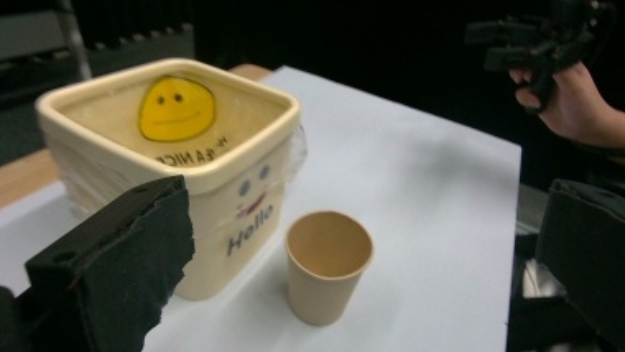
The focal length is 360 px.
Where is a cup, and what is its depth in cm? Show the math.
Pixel: (329, 247)
Edges: (329, 211), (329, 323)
Size in pixels = 323 − 211 = 112 px
Real size ≈ 9.7 cm
Distance from the camera = focal length × real size ÷ size in pixels = 360 × 9.7 ÷ 112 = 31.2 cm
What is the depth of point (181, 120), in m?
0.383
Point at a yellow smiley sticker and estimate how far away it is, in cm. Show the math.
Pixel: (176, 111)
Edges: (176, 78), (176, 140)
Size in pixels = 140 − 78 = 62 px
Real size ≈ 6.6 cm
Distance from the camera = focal length × real size ÷ size in pixels = 360 × 6.6 ÷ 62 = 38.3 cm
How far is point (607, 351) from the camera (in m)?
0.304
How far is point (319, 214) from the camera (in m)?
0.317
